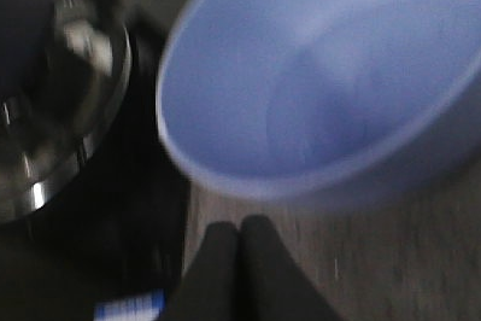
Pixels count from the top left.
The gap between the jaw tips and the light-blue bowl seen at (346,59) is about 17 centimetres.
